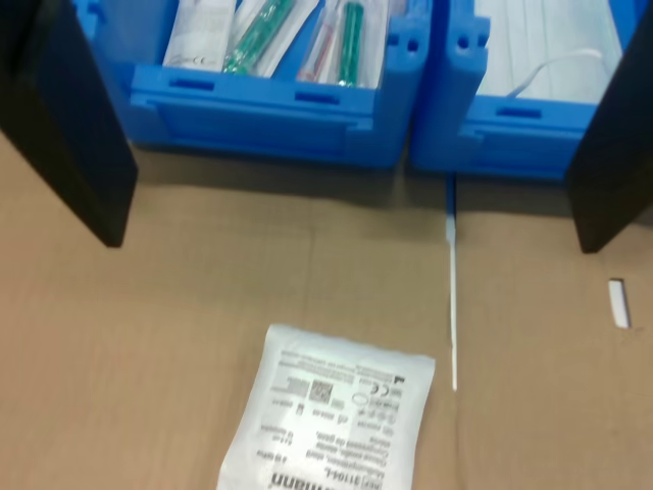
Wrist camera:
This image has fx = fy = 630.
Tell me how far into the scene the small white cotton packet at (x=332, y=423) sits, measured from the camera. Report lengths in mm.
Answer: 251 mm
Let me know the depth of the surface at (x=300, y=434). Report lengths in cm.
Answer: 24.7 cm
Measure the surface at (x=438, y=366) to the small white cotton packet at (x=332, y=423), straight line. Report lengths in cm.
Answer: 6.7 cm
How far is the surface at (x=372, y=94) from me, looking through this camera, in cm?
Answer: 29.7 cm
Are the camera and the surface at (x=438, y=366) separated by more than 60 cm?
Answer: no
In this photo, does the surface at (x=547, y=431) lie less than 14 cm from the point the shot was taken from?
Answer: no
